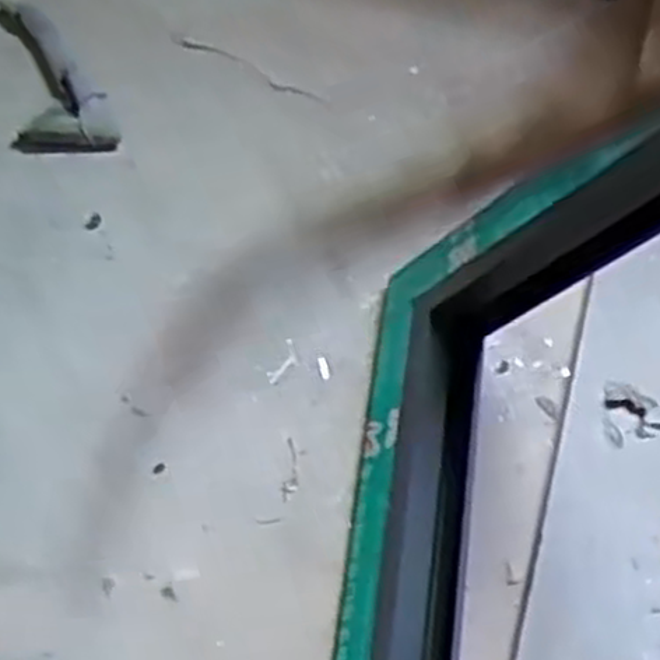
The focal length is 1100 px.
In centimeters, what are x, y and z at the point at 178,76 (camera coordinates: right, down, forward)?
(-14.6, -24.5, 107.0)

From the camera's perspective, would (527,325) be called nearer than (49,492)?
No

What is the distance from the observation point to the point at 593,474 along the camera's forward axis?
2.827ft

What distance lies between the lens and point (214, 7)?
1131 millimetres

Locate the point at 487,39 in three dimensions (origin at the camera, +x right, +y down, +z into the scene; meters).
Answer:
(0.161, -0.297, 1.128)

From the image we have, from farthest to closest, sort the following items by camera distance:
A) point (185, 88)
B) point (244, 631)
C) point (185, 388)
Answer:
point (185, 88) > point (185, 388) > point (244, 631)

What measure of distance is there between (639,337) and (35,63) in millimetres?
619

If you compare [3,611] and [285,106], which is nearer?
[3,611]

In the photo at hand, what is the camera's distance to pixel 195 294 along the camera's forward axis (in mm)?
937

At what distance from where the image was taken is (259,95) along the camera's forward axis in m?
1.073

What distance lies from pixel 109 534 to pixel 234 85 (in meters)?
0.478

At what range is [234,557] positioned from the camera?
0.809 m

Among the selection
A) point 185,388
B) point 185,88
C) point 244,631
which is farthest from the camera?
point 185,88

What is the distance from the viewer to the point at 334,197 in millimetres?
1062

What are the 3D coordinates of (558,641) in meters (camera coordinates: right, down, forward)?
(0.166, 0.226, 0.789)

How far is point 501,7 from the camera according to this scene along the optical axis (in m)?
1.148

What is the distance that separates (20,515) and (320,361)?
0.267 meters

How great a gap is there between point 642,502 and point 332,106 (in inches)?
19.06

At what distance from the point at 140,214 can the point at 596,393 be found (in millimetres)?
426

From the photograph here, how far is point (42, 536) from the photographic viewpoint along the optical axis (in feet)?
2.666

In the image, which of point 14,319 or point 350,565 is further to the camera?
point 14,319

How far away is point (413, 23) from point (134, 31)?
28.8 cm

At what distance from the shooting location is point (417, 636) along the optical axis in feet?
2.528
